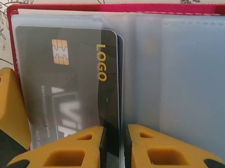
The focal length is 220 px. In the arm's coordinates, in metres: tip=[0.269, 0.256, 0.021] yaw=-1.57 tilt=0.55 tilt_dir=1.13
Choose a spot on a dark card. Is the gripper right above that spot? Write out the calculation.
Dark card: pixel (71, 75)
Spot straight below the gripper: (116, 136)
Gap right in the image ≈ -0.021 m
Gap up in the image ≈ 0.025 m
Image right, in the arm's axes = (cos(yaw), sin(yaw)) = (cos(-1.57), sin(-1.57)) = (0.001, -1.000)
Image up, in the arm's axes = (-sin(yaw), cos(yaw)) = (1.000, 0.001)
Move = gap right × image right + gap up × image up = -0.021 × (0.001, -1.000) + 0.025 × (1.000, 0.001) = (0.025, 0.021) m
Goal = tip + move = (0.269, 0.256) + (0.025, 0.021) = (0.294, 0.277) m
Distance to move = √(0.025² + 0.021²) = 0.033 m
Lined up (within 0.02 m)? 0.033 ≥ 0.02, so no
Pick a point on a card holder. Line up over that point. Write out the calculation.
Card holder: pixel (213, 91)
Spot straight below the gripper: (116, 136)
Gap right in the image ≈ 0.036 m
Gap up in the image ≈ 0.026 m
Image right, in the arm's axes = (cos(yaw), sin(yaw)) = (cos(-1.57), sin(-1.57)) = (0.001, -1.000)
Image up, in the arm's axes = (-sin(yaw), cos(yaw)) = (1.000, 0.001)
Move = gap right × image right + gap up × image up = 0.036 × (0.001, -1.000) + 0.026 × (1.000, 0.001) = (0.026, -0.036) m
Goal = tip + move = (0.269, 0.256) + (0.026, -0.036) = (0.295, 0.220) m
Distance to move = √(0.026² + (-0.036)²) = 0.044 m
Lined up before the move (within 0.02 m)? 0.044 ≥ 0.02, so no
